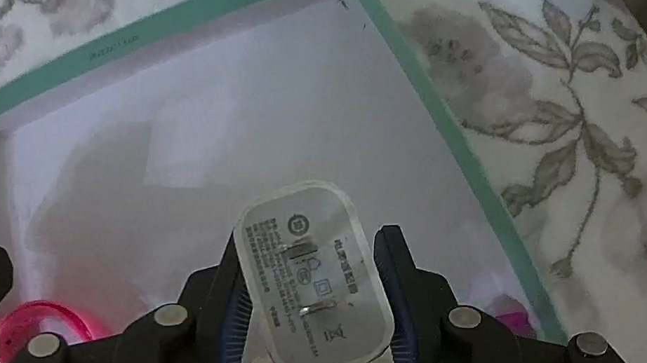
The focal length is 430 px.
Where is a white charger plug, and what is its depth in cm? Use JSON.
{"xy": [312, 280], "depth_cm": 8.6}
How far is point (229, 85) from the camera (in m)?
0.196
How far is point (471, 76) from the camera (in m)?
0.196
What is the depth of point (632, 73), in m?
0.192
